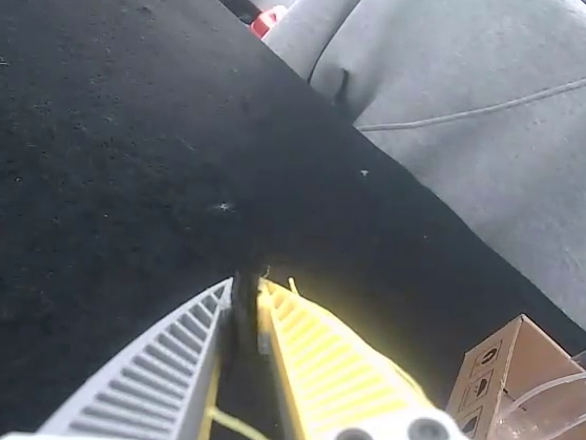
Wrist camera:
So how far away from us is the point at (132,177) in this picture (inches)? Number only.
10.9
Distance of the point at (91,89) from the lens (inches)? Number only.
12.1
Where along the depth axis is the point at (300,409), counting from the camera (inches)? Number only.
3.7
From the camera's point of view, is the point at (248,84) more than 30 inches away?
No
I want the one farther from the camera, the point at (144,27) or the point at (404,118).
point at (404,118)
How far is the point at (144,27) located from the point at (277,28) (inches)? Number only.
8.6
